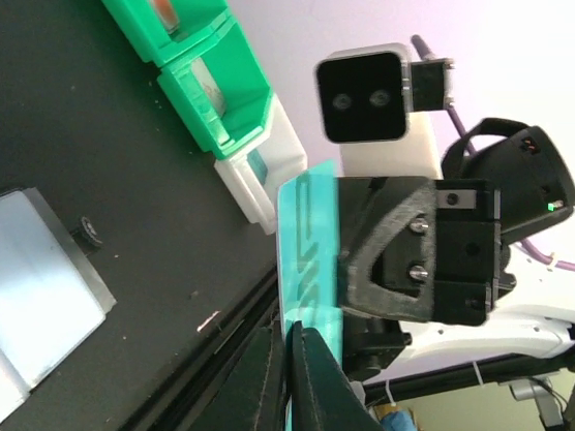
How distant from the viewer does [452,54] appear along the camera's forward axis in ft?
2.11

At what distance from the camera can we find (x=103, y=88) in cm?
35.8

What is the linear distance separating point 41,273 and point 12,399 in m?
0.07

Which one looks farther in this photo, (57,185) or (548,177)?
(57,185)

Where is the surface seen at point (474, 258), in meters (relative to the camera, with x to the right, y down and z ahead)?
(0.087, 0.020, 0.189)

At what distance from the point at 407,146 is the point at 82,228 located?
211 mm

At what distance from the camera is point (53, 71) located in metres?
0.31

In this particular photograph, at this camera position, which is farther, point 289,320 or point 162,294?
point 162,294

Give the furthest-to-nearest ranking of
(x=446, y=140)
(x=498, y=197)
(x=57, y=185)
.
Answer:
(x=446, y=140)
(x=57, y=185)
(x=498, y=197)

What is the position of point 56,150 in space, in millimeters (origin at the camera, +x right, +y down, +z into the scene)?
(-164, -46, 285)

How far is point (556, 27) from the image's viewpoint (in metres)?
0.59

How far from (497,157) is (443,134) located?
1.475 ft

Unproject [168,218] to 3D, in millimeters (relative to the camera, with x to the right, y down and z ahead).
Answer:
(-112, 3, 381)

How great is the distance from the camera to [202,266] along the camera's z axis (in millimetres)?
410

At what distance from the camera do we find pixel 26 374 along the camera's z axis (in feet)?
0.67

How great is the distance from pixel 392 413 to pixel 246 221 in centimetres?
50.6

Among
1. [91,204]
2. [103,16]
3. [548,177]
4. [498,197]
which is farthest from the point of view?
[103,16]

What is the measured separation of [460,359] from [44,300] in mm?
699

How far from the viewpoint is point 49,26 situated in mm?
319

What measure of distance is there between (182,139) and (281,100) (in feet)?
1.02

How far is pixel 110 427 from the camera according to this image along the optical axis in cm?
25.3

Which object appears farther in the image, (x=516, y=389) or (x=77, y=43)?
(x=516, y=389)

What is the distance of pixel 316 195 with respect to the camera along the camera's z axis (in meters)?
0.11
